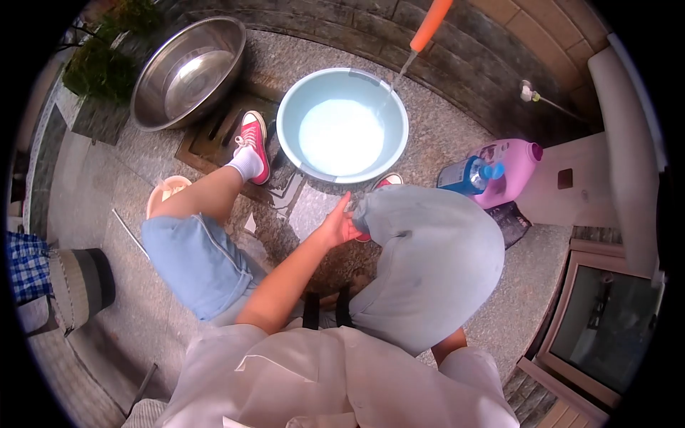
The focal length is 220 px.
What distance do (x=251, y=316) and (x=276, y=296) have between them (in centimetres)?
5.6

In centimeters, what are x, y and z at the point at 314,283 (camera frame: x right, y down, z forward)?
(-8.4, 21.1, 71.5)

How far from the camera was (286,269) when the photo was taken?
1.193ft

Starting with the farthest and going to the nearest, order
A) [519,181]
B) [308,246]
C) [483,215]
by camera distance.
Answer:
[519,181], [308,246], [483,215]

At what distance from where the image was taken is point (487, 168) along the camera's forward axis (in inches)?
18.52

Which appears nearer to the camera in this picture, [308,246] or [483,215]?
[483,215]

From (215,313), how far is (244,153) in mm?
453

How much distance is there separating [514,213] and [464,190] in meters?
0.259

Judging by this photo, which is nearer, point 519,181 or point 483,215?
point 483,215

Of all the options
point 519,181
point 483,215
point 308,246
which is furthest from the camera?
point 519,181

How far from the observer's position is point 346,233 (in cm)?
51.4

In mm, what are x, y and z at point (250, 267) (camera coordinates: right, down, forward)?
(-179, 93, 414)

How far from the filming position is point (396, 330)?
281 millimetres

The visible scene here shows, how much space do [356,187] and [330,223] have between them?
0.882 ft

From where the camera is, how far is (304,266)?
0.389 meters

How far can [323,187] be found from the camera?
70.1 cm

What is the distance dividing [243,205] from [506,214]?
92.3cm

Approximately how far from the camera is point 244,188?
2.250 ft

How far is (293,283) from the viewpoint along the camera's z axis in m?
0.357

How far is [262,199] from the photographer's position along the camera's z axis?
693mm

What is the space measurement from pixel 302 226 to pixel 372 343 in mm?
480

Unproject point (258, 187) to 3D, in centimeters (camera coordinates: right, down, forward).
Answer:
(-26.7, -11.2, 68.9)
